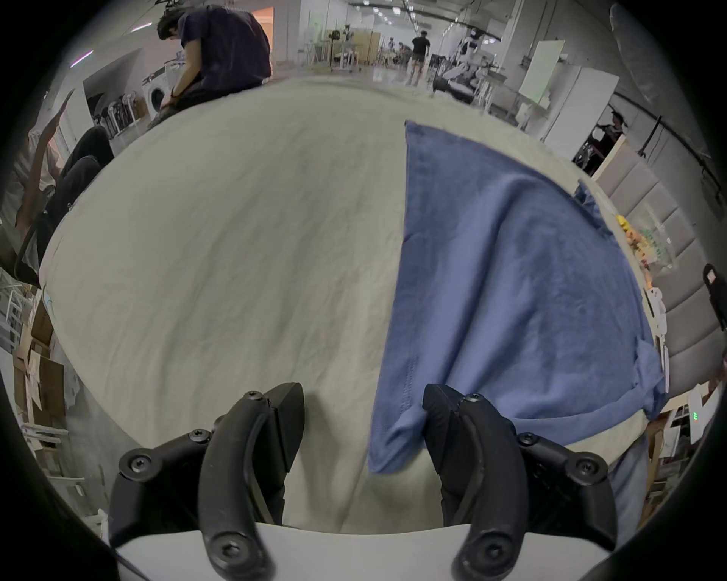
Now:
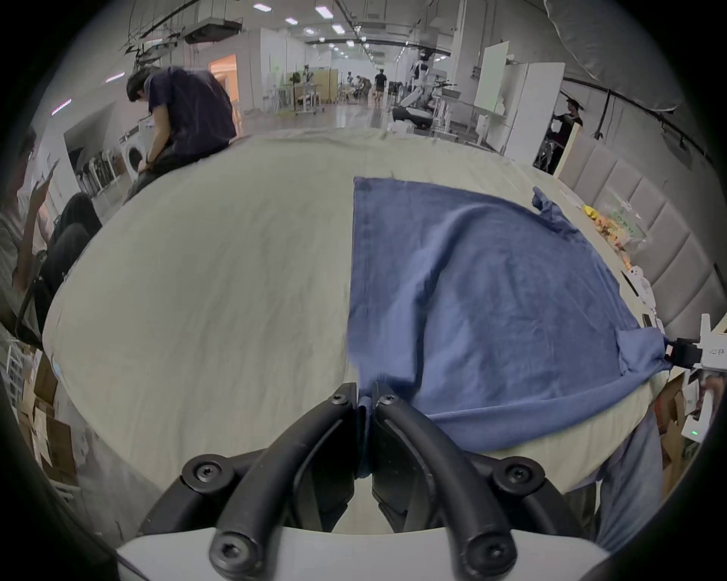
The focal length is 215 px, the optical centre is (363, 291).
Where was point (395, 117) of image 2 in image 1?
[436, 87]
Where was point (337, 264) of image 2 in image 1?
[391, 190]
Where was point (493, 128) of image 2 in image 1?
[534, 119]
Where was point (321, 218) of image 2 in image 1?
[371, 147]
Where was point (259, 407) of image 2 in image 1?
[278, 342]
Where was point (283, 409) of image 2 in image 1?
[312, 346]
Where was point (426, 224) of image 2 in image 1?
[482, 177]
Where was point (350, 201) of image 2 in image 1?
[402, 139]
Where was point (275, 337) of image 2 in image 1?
[311, 255]
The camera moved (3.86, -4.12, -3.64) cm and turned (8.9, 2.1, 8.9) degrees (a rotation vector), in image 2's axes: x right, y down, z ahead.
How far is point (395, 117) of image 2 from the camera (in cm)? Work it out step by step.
Match in image 1: (436, 87)
Lens distortion: too large to triangulate
Estimated depth ≈ 285.5 cm
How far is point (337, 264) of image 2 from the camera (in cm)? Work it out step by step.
Match in image 1: (391, 190)
Lens distortion: too large to triangulate
Estimated depth ≈ 25.6 cm
